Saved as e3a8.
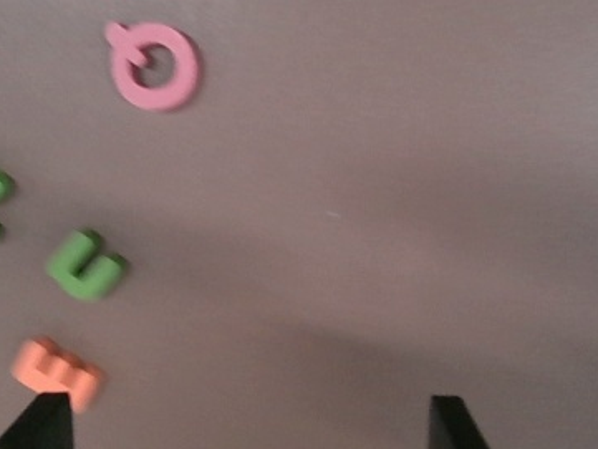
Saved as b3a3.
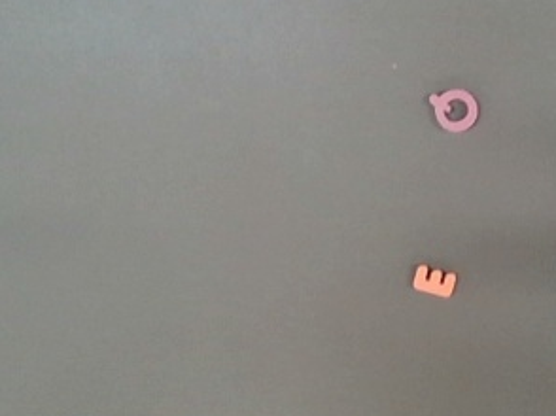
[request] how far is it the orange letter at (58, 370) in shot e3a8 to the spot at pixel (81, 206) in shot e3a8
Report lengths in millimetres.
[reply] 71 millimeters
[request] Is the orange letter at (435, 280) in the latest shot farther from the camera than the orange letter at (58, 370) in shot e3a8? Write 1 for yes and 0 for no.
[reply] 1
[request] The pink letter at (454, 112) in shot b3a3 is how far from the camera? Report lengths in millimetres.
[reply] 559 millimeters
